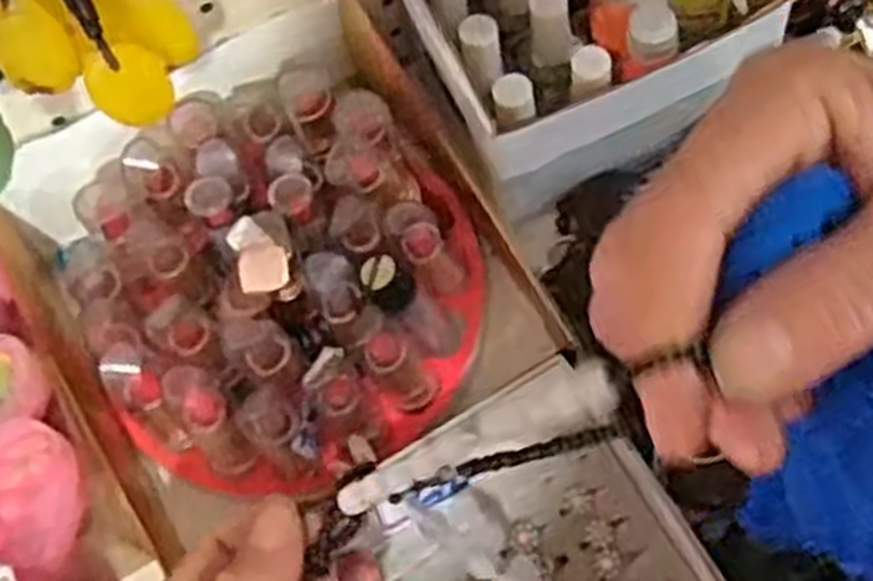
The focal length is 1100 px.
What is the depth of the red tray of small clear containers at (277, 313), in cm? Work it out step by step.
Edge pixels: (192, 96), (343, 470)
Real span ≈ 16.7 cm
Apparent span = √((343 − 192)² + (470 − 96)²) = 403 px
Distance = focal length × real span ÷ apparent span = 1100 × 16.7 ÷ 403 = 45.6 cm
